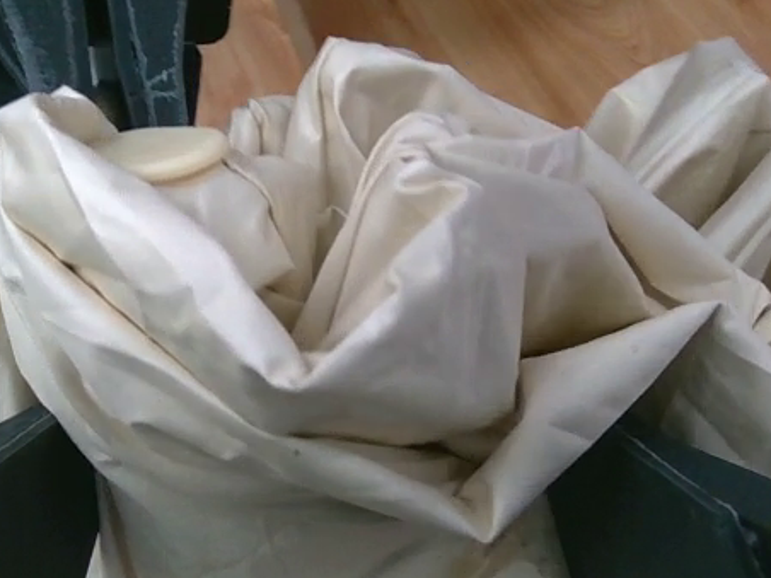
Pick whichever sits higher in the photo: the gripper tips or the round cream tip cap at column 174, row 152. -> the round cream tip cap at column 174, row 152
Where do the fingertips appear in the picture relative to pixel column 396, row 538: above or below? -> above
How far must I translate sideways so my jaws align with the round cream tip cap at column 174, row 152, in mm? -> left 16 mm
